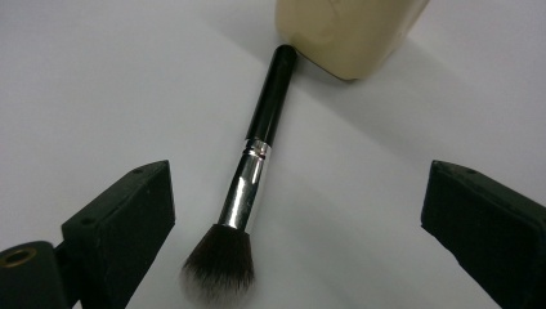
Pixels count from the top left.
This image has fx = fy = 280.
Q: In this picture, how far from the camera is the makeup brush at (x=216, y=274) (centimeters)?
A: The estimated depth of the makeup brush at (x=216, y=274) from the camera is 12.6 cm.
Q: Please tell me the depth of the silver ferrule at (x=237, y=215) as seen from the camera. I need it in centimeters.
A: The silver ferrule at (x=237, y=215) appears at a camera distance of 14.0 cm.
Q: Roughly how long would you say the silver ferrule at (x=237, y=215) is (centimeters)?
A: Measured end to end, the silver ferrule at (x=237, y=215) is approximately 4.9 cm.
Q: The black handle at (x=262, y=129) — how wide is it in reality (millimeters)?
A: For the black handle at (x=262, y=129), the width is 14 mm.
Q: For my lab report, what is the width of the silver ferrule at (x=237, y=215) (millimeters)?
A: The true width of the silver ferrule at (x=237, y=215) is 16 mm.
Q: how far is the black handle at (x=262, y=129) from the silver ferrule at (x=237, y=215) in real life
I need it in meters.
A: The direct distance between the silver ferrule at (x=237, y=215) and the black handle at (x=262, y=129) works out to 0.051 m.
